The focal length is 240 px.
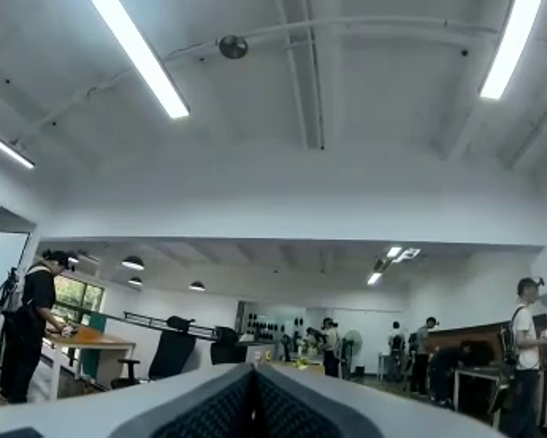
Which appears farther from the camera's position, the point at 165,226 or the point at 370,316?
the point at 370,316

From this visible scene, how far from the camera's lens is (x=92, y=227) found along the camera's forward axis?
132.50 inches

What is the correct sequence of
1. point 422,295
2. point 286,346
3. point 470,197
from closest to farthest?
1. point 470,197
2. point 286,346
3. point 422,295

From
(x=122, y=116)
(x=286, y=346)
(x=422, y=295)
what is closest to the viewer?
(x=122, y=116)

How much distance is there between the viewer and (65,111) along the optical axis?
277.7 cm

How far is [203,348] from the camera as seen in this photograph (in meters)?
2.10

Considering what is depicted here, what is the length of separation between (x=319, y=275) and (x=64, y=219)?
5.40m

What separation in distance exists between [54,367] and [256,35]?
122.16 inches

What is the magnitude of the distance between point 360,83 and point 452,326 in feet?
15.81

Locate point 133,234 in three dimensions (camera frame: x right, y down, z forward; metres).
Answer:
(-1.979, 0.184, 3.075)

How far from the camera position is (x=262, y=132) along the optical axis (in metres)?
3.13

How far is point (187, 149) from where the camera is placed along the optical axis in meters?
3.52

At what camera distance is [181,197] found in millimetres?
3157

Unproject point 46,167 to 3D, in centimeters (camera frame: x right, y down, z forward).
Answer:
(-469.8, -121.8, 379.1)

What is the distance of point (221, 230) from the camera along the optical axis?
279.4 centimetres

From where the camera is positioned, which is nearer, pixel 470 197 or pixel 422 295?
pixel 470 197

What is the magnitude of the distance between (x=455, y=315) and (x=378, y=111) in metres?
4.27

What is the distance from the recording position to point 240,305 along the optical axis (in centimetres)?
506.0

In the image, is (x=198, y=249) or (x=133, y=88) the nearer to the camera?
(x=133, y=88)

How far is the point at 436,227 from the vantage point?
2288 mm

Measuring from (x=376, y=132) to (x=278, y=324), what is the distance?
4.06 metres

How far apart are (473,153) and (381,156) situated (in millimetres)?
1232

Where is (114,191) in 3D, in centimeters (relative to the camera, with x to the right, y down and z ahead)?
(-267.3, -52.3, 358.8)
